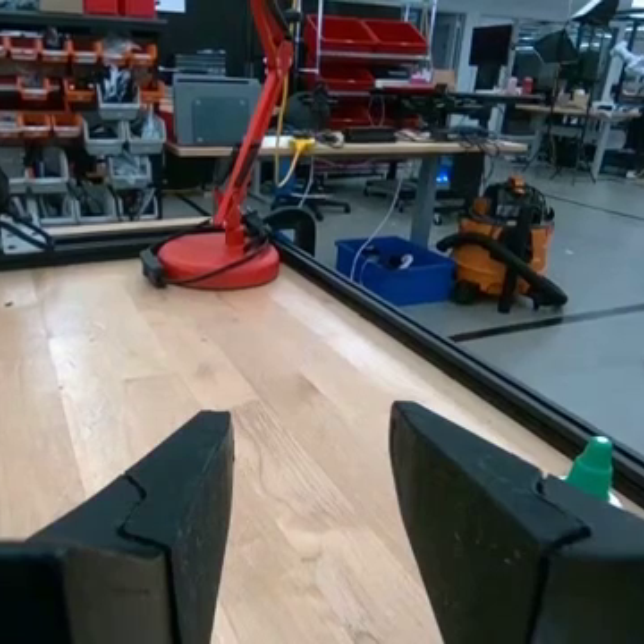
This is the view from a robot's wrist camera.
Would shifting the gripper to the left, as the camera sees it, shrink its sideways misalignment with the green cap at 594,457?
no
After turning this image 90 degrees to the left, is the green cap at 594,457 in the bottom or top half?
top
